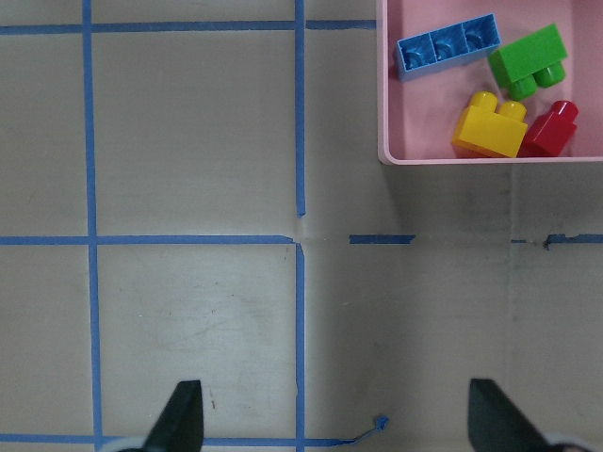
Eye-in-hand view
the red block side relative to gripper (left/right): right
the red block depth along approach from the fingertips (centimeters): 31.2
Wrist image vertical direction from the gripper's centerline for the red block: up
